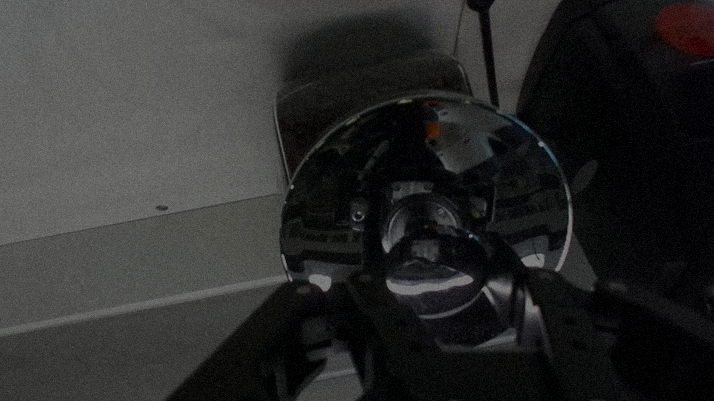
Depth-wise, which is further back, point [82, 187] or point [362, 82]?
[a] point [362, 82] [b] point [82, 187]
b
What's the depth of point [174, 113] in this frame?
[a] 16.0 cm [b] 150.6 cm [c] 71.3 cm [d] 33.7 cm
d
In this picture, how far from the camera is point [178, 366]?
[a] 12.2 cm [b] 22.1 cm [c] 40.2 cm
c
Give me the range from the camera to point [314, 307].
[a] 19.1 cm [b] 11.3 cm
b
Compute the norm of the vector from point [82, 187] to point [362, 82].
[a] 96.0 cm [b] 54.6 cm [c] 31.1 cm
c
